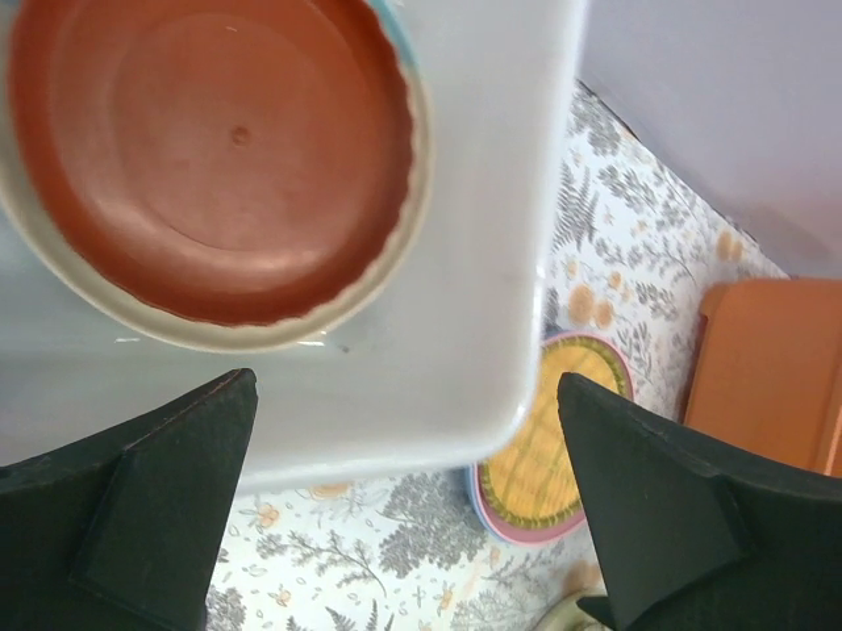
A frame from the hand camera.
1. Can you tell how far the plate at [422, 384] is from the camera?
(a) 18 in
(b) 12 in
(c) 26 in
b
